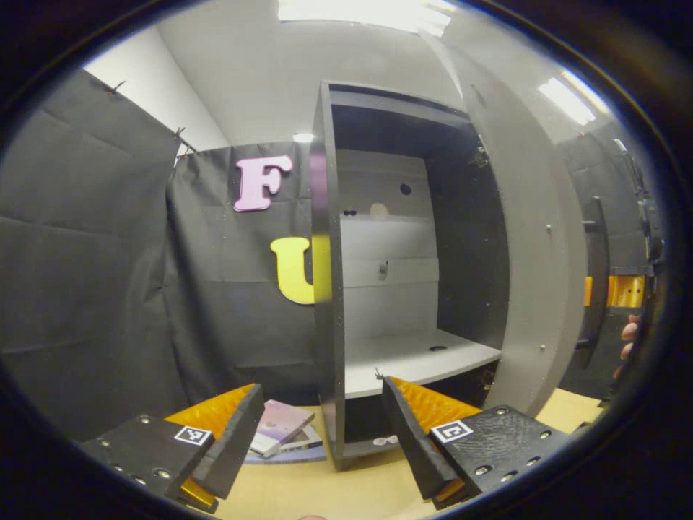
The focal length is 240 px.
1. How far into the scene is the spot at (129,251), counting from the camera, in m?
Its depth is about 0.582 m.
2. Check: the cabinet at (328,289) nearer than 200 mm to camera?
no
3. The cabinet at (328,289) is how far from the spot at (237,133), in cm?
Just about 279.0 cm.
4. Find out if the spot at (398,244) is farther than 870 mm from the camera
no
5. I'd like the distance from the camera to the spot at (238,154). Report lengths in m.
Roughly 0.952 m.
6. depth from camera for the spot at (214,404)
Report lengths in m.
That's 0.095 m.
